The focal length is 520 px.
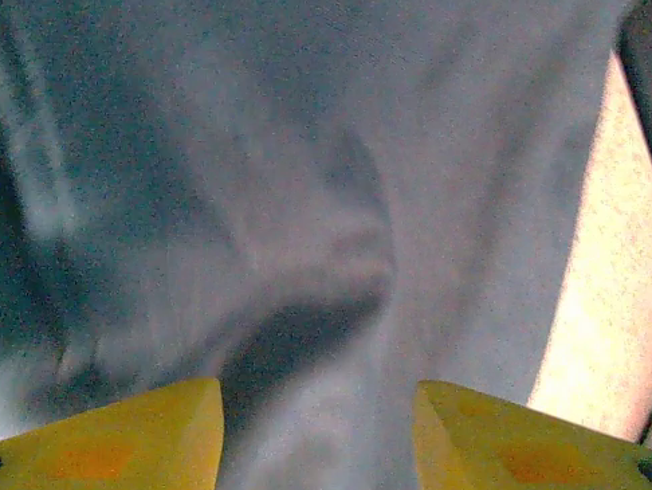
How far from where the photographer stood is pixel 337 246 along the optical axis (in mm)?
157

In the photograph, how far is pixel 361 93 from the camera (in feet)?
0.478

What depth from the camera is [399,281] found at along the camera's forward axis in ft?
0.594

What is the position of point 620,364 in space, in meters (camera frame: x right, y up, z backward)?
(0.199, -0.081, -0.362)

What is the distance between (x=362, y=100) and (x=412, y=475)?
15.8 cm

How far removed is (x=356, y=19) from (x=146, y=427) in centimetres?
11.2

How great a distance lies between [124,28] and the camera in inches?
3.96

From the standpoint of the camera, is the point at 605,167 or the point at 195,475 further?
the point at 605,167

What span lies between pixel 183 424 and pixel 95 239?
0.054 metres

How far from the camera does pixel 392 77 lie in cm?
15.2

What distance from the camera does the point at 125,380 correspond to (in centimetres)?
12.4

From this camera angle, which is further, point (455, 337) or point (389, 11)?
point (455, 337)

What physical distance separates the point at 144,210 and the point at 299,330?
0.063 meters

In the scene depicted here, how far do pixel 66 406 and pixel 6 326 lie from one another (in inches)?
0.95

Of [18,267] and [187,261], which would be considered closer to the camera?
[18,267]

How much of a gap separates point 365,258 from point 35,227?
0.315ft

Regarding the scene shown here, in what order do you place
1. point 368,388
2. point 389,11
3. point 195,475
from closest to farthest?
point 195,475
point 389,11
point 368,388

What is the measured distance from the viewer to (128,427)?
0.072 m

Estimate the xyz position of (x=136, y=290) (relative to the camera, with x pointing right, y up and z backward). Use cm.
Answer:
(-4.4, -1.0, -11.9)

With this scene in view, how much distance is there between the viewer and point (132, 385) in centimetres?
12.6

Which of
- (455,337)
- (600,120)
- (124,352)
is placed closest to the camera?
(124,352)

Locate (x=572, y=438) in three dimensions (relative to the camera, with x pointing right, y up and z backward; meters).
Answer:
(0.033, -0.025, -0.071)

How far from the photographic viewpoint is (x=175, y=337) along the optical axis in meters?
0.130
